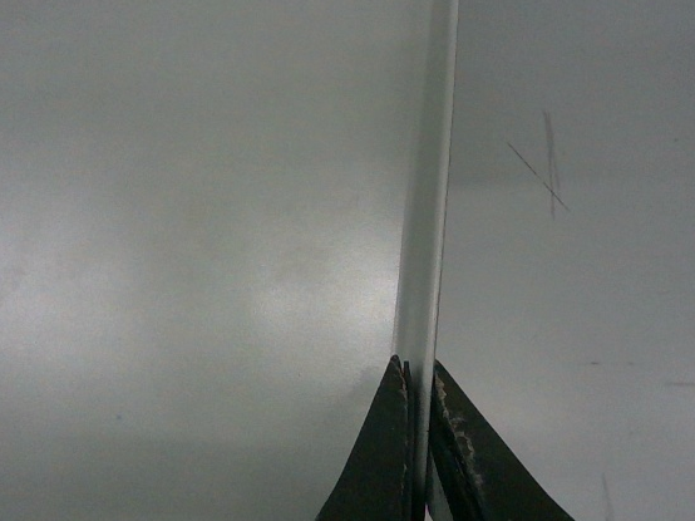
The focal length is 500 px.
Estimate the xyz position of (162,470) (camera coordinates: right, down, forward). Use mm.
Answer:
(-41, 47, 112)

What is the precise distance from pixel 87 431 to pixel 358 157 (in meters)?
0.092

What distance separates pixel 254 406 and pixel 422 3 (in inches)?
4.65

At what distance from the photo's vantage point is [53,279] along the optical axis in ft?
0.429

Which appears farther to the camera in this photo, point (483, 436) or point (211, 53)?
point (211, 53)

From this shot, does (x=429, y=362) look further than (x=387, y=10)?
No

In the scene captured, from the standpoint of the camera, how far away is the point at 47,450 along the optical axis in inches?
4.64

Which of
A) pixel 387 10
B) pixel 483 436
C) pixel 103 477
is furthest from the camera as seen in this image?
pixel 387 10

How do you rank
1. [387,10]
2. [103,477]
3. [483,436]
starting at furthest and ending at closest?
[387,10], [103,477], [483,436]

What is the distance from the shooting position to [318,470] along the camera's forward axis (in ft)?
0.344

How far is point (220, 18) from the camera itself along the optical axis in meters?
0.155

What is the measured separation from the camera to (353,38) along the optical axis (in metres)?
0.143

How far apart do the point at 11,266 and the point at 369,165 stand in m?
0.099

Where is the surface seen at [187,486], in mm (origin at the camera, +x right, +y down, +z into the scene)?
(-35, 50, 111)

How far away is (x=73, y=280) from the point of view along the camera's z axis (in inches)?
5.09

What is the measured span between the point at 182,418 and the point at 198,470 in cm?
1.2

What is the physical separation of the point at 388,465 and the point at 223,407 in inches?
2.13

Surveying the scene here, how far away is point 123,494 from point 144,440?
1.2 centimetres

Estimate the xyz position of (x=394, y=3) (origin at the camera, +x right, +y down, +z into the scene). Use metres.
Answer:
(0.014, -0.075, 0.144)

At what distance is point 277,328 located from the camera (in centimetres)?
11.5

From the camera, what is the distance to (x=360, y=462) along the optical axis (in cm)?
7.1

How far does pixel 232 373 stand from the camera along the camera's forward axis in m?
0.114

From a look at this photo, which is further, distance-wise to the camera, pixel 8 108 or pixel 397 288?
pixel 8 108
